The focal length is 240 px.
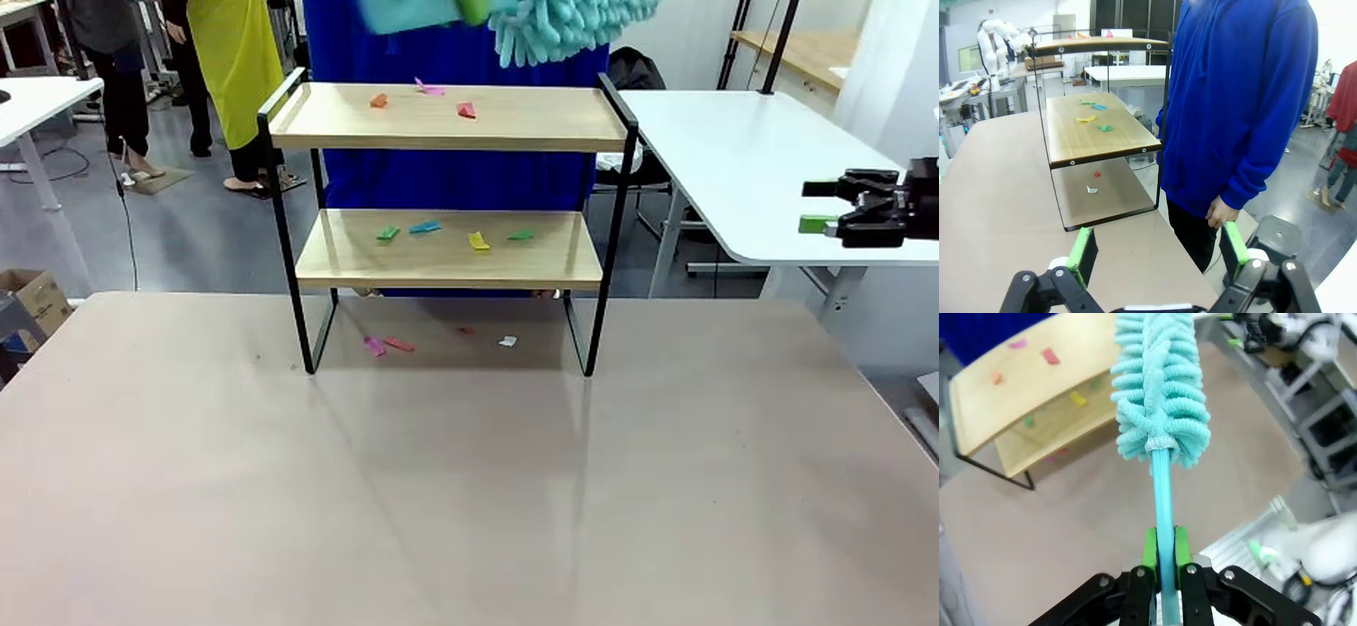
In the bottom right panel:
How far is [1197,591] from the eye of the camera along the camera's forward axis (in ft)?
0.29

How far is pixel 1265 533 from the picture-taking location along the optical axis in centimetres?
79.1

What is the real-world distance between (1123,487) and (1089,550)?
20.3 cm

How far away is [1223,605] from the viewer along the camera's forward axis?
95 mm

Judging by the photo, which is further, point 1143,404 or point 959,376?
point 959,376

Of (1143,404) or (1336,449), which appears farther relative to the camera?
(1336,449)

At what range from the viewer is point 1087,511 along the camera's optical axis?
64.0 centimetres

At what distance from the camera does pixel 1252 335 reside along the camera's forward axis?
52.2cm

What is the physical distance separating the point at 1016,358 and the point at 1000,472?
1.370ft

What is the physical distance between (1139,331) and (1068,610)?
0.16 metres

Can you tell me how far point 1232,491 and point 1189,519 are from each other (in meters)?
0.16

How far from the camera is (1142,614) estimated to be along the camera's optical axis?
0.264ft

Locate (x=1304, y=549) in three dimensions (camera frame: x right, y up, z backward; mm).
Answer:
(455, -223, -568)

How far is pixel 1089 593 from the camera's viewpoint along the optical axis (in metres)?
0.09

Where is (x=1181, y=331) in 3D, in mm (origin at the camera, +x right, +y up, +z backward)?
(20, 91, -131)

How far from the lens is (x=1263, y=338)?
1.678 feet

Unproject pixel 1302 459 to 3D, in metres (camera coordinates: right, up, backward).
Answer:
(1.384, 0.127, -1.825)

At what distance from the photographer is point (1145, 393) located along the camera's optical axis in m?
0.12

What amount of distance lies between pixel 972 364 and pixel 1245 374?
2.16m

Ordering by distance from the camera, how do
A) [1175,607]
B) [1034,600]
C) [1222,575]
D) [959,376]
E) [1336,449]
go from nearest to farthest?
1. [1222,575]
2. [1175,607]
3. [959,376]
4. [1034,600]
5. [1336,449]

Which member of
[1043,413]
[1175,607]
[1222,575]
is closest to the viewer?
[1222,575]

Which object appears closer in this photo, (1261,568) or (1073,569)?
(1073,569)

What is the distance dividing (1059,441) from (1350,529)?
2.301 ft
